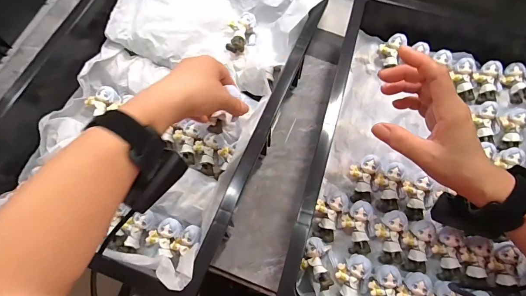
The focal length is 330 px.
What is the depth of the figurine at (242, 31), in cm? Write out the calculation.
Edges: (243, 13), (239, 55)
Actual size ≈ 6.1 cm
Size in pixels = √((243 - 239)² + (55 - 13)²) = 42 px
Distance = focal length × actual size / size in pixels = 330 × 6.1 / 42 = 47.9 cm
